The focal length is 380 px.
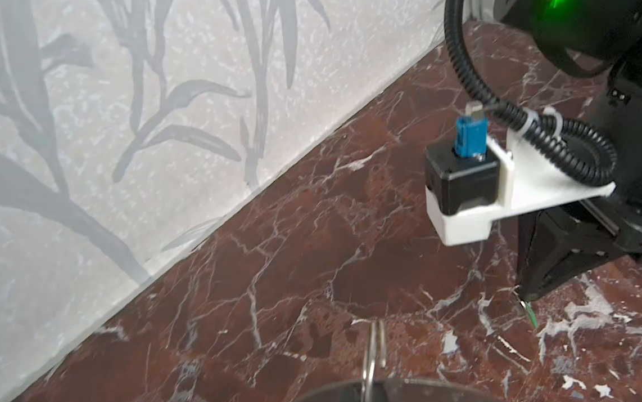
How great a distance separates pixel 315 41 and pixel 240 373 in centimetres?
47.5

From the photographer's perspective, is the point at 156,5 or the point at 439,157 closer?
the point at 439,157

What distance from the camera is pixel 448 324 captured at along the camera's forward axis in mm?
362

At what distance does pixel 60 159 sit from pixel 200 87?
184 millimetres

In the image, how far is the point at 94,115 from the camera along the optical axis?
491 mm

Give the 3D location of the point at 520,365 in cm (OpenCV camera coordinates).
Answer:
(17.5, 13.4, 31.4)

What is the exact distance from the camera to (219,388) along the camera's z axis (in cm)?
41.3

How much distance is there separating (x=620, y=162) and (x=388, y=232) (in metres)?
0.298

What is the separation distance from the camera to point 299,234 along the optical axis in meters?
0.521

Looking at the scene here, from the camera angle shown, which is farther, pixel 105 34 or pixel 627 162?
pixel 105 34

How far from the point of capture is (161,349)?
47.6 centimetres

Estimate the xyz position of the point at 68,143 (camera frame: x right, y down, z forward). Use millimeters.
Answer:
(-294, -64, 486)

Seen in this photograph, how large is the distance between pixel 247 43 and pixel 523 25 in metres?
0.468

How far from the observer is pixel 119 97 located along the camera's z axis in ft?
1.640

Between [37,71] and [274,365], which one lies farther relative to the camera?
[37,71]

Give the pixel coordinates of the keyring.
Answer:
(469, 397)

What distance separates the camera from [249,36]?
566mm

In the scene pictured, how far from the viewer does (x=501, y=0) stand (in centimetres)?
18.1
